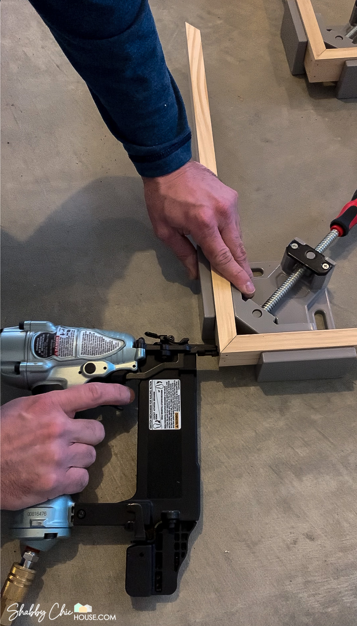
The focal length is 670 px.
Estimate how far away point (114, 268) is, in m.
0.957
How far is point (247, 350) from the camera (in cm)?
80.6
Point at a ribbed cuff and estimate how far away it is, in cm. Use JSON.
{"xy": [161, 158], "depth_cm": 80.9}
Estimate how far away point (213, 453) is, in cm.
83.5
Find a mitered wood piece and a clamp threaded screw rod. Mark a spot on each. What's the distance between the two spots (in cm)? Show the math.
Mitered wood piece: at (210, 162), depth ≈ 92.4 cm
Clamp threaded screw rod: at (297, 275), depth ≈ 86.2 cm
Difference in the image plane ≈ 19.2 cm
Depth difference = 92.4 - 86.2 = 6.2 cm
Distance = √(difference in the image plane² + depth difference²) = √(19.2² + 6.2²) = 20.2 cm
